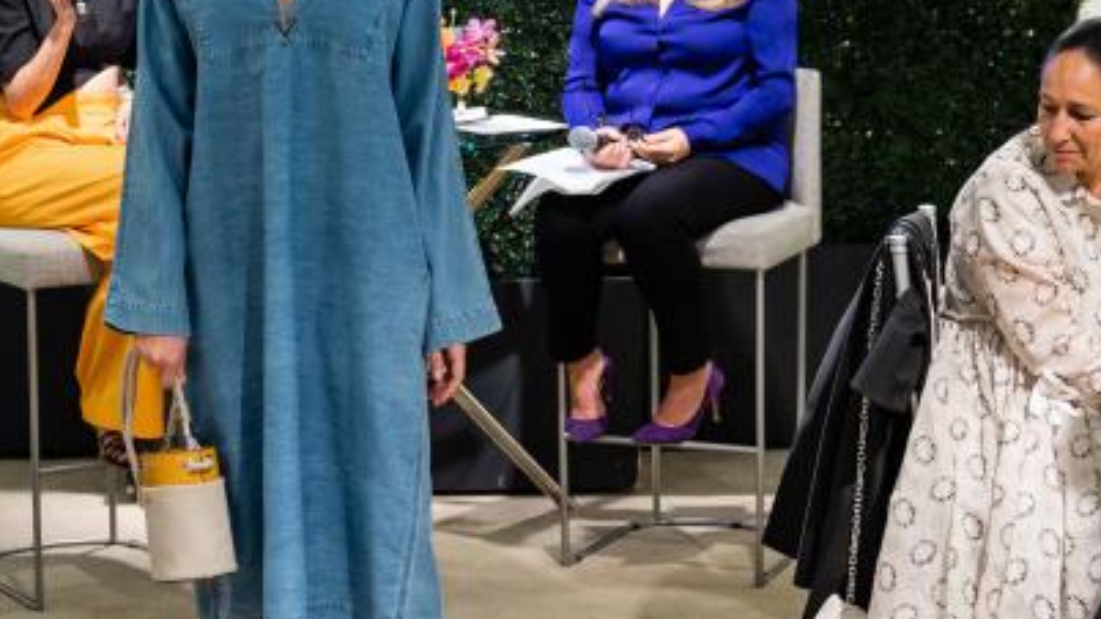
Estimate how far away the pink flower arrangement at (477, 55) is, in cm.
570.3
